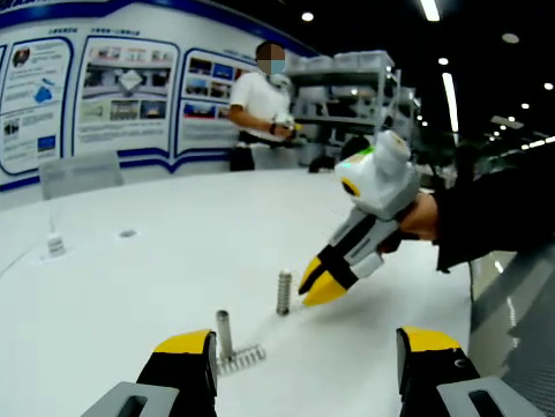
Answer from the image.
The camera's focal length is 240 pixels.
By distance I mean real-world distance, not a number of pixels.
The vector from the spot at pixel <332, 284> to the spot at pixel <305, 203> has a length of 56cm.
The vector from the spot at pixel <147, 42> to the spot at pixel <383, 213> has a length of 242cm.
The vector from the spot at pixel <278, 205> to the spot at pixel <275, 382> has a length of 60cm.
The estimated depth of the spot at pixel <305, 203> from the camera is 79cm.
Given the spot at pixel <383, 213> and the spot at pixel <275, 382>, the farther one from the lens is the spot at pixel <383, 213>.
Comparing how far the spot at pixel <147, 42> and the spot at pixel <278, 205> are from the camera, the farther is the spot at pixel <147, 42>.
